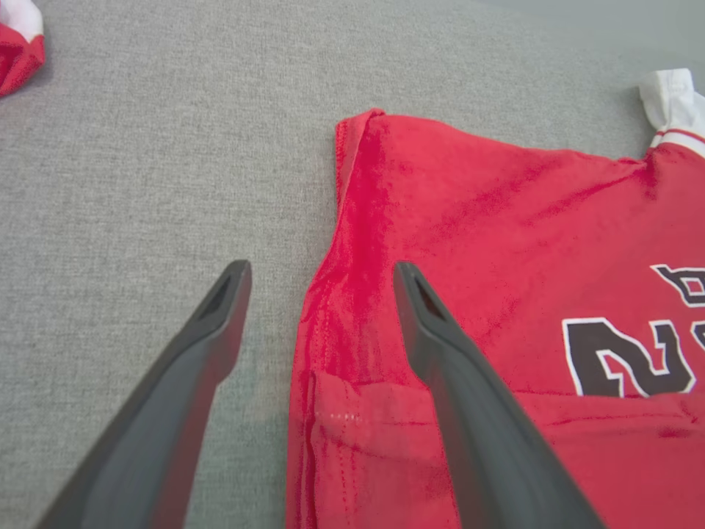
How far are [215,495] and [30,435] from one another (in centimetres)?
6.9

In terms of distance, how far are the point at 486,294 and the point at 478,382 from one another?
0.387ft

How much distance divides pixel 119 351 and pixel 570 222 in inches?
9.22

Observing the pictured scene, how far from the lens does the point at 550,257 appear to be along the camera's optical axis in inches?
7.91

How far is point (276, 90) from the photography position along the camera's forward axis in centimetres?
19.5

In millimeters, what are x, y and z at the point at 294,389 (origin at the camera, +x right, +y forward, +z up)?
(-23, 141, -49)

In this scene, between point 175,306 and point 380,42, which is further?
point 380,42

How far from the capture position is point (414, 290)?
0.09 m

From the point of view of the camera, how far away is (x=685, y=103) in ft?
0.86

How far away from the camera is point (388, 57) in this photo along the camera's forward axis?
235 millimetres

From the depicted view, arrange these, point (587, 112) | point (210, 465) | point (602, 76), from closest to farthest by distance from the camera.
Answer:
point (210, 465) < point (587, 112) < point (602, 76)

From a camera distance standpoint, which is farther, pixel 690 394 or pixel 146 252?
pixel 690 394

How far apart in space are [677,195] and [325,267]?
0.24m

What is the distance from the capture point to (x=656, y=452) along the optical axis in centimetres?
17.6

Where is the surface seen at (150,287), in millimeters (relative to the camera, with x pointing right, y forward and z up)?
(-83, 138, -10)

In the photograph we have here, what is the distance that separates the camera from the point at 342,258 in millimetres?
163

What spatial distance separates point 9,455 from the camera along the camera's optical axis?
0.11 meters

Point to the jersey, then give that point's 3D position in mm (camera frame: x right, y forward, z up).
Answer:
(502,242), at (77, 195, 12)
